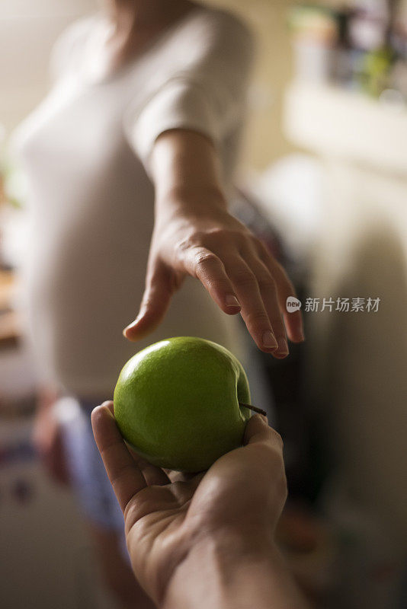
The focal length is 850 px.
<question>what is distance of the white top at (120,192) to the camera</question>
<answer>About 1.154 metres.</answer>
